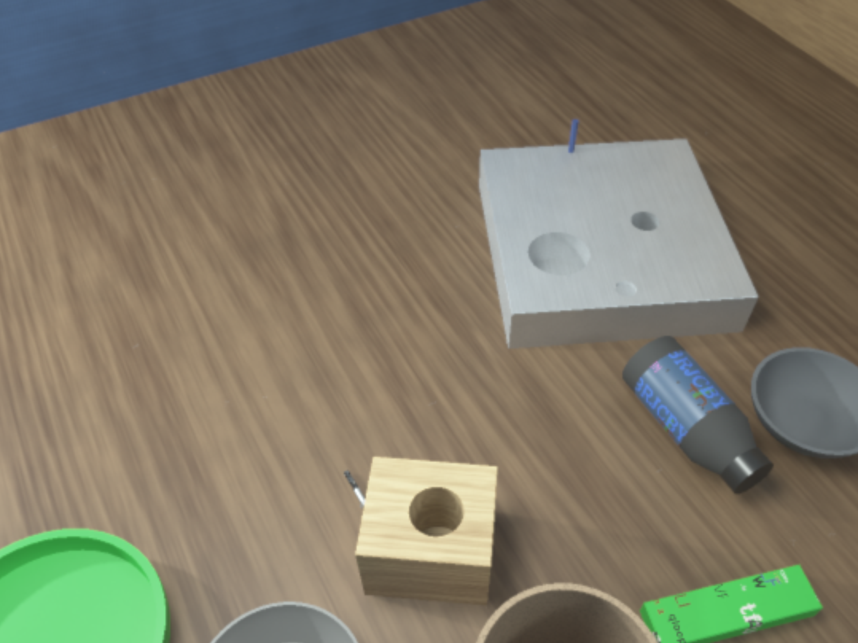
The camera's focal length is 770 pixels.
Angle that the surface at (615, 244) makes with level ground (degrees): 0°
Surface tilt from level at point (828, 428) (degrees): 0°
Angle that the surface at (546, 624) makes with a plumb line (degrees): 1°
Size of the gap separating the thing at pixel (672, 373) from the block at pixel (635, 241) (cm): 2.8cm
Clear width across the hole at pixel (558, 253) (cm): 4.6cm
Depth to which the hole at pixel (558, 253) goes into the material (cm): 2.8cm
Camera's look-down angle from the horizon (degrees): 49°
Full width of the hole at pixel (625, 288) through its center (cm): 1.6cm
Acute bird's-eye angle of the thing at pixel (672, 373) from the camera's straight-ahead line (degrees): 26°
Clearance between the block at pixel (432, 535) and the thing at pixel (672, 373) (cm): 12.5cm
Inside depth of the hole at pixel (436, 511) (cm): 5.0cm
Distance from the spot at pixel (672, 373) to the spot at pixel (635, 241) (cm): 13.1cm
